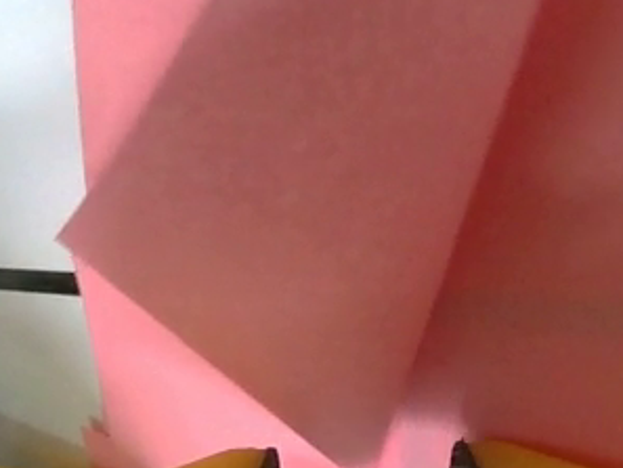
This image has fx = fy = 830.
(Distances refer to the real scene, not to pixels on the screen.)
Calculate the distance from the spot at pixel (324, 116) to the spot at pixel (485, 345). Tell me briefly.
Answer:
They're about 1.2 inches apart.
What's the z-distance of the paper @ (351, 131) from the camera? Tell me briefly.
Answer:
It's about 3.3 inches away.
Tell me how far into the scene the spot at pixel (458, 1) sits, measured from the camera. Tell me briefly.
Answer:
Approximately 2.9 inches.
